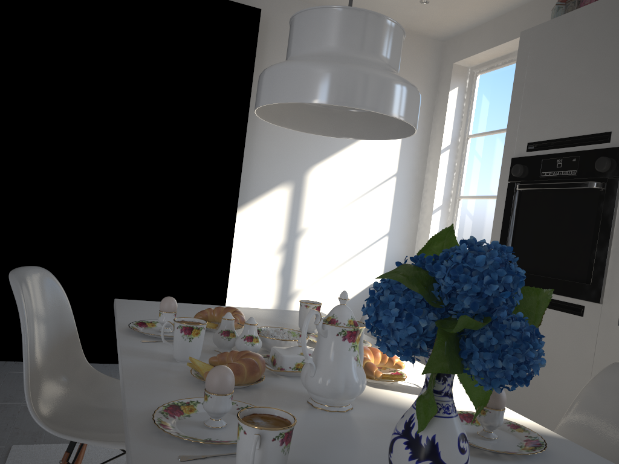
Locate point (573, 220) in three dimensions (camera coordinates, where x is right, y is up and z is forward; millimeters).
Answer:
(1104, 137, 2237)

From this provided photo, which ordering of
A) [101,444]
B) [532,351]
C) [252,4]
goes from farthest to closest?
1. [252,4]
2. [101,444]
3. [532,351]

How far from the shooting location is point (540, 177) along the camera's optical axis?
2413 mm

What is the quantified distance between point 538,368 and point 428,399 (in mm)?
138

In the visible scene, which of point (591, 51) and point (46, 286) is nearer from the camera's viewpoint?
point (46, 286)

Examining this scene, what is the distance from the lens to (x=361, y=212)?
4083 millimetres

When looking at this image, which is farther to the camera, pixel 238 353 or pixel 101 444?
pixel 101 444

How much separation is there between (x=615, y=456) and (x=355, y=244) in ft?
9.75

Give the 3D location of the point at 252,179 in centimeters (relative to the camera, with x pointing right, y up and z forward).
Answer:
(-40, 52, 376)

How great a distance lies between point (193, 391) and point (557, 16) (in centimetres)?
246

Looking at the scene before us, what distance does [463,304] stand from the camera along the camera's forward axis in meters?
0.66

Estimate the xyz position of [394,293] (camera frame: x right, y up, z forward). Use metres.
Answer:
(0.12, -0.06, 0.74)

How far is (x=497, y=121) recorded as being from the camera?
12.5 ft

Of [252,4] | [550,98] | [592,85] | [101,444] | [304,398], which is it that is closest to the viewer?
[304,398]

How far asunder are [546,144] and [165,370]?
80.2 inches

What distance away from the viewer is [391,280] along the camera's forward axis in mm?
718

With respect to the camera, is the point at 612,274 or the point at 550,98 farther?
the point at 550,98

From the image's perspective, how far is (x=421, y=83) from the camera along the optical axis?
4166 millimetres

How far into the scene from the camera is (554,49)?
2435mm

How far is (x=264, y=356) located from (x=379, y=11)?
10.5 ft

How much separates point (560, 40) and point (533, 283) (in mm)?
1096

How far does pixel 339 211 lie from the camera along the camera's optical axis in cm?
402

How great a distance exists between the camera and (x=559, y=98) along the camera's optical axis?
238cm
